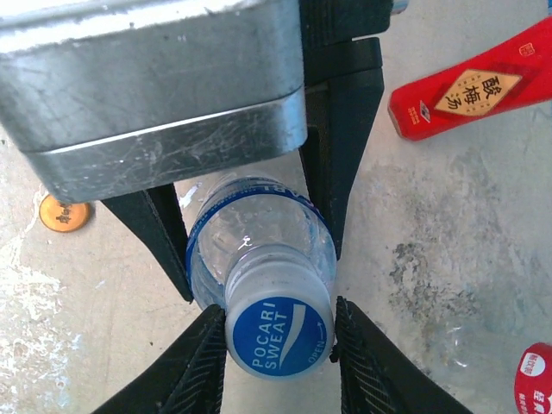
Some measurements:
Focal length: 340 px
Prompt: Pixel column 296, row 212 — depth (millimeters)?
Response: About 132 millimeters.

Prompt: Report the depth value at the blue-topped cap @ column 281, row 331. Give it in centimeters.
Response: About 9.0 centimeters.

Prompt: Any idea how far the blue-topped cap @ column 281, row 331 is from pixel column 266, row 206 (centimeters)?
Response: About 5.3 centimeters.

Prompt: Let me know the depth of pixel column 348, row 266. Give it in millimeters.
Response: About 342 millimeters.

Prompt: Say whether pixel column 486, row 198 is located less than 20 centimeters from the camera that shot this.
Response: No.

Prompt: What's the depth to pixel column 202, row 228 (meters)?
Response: About 0.130 meters.

